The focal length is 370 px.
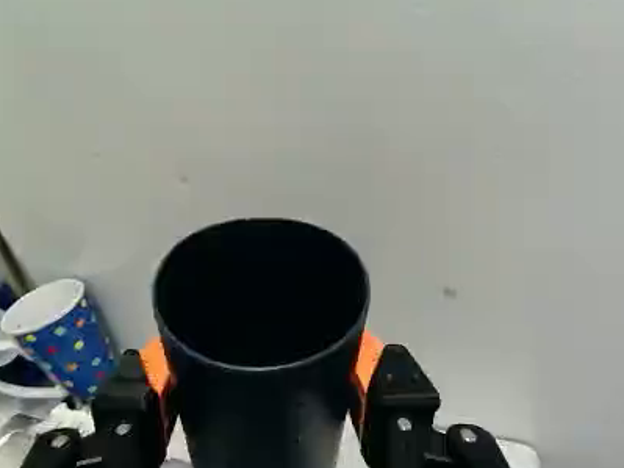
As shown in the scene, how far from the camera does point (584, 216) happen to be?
23.8cm

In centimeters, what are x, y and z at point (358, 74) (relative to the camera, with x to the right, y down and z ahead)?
(2.6, -9.1, 22.9)

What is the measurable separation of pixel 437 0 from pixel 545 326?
0.219 m

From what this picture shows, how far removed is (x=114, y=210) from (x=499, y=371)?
35.6 centimetres

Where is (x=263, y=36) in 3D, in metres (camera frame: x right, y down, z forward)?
(-0.030, -0.117, 0.230)

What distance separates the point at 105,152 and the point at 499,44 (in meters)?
0.284

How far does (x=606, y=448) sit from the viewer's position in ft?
1.045

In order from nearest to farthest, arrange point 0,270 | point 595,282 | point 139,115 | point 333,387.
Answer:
point 333,387, point 595,282, point 139,115, point 0,270

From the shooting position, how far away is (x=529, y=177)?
234mm

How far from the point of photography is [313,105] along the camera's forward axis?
0.243 m

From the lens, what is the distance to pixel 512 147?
0.752 ft

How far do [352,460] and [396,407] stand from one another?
0.859 feet

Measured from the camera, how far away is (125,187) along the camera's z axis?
314 millimetres

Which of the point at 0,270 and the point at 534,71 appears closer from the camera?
the point at 534,71

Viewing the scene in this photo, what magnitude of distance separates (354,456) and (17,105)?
43.5 cm

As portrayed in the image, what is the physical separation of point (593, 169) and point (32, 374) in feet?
1.774

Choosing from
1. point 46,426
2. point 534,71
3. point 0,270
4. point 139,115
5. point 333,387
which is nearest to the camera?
point 333,387

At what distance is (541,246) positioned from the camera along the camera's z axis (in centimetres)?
25.2

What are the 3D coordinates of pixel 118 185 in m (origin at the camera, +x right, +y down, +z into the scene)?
(-0.172, -0.043, 0.315)

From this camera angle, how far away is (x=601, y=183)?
227 millimetres

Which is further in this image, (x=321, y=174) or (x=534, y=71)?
(x=321, y=174)

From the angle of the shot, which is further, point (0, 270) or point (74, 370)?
point (0, 270)

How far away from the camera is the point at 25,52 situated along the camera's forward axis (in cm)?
27.3
